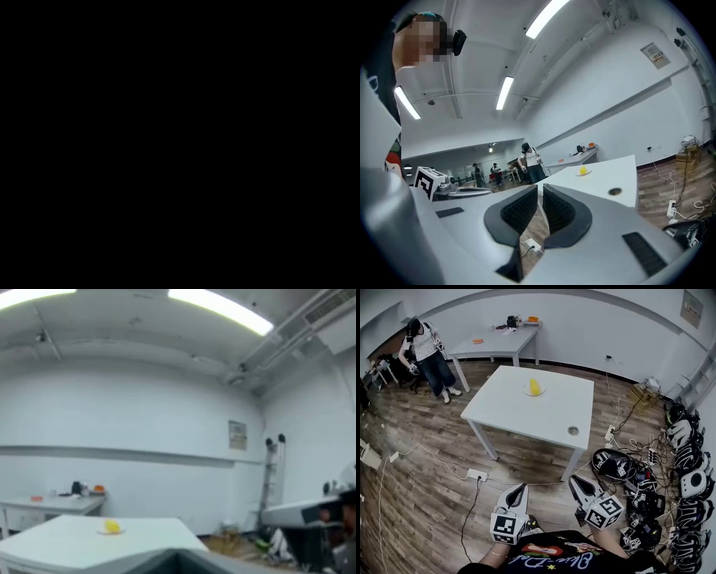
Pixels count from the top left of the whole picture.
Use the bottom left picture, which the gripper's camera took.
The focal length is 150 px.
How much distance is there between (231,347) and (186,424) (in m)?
1.524

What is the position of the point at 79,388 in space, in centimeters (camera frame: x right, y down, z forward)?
(-157.7, -78.5, 224.4)

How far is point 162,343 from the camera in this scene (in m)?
2.323

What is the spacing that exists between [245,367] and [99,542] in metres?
2.800

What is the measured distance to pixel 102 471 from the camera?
2.056 meters

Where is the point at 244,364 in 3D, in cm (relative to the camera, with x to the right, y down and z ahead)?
(104.4, -112.5, 234.8)

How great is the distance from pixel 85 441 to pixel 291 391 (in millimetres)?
3560

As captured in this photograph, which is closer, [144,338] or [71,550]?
[71,550]

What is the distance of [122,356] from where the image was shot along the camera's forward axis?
2.548 m

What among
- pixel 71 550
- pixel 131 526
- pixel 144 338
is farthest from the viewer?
pixel 144 338

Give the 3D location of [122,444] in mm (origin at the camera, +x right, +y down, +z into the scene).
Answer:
(-822, 167, 2158)

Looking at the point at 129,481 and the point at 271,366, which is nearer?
the point at 129,481

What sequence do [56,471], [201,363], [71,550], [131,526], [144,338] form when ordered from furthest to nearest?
[201,363] > [144,338] > [56,471] > [131,526] > [71,550]

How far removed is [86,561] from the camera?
0.292m

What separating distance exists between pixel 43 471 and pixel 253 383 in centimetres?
411.0

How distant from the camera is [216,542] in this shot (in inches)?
66.05

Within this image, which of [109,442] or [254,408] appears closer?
[109,442]

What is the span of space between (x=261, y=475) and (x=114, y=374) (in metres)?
3.298

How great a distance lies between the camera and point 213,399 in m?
2.832

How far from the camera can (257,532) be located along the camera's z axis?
1888 mm

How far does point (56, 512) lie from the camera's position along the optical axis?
0.961 metres

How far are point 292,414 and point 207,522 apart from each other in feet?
8.047

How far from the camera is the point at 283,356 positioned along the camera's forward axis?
2462 millimetres
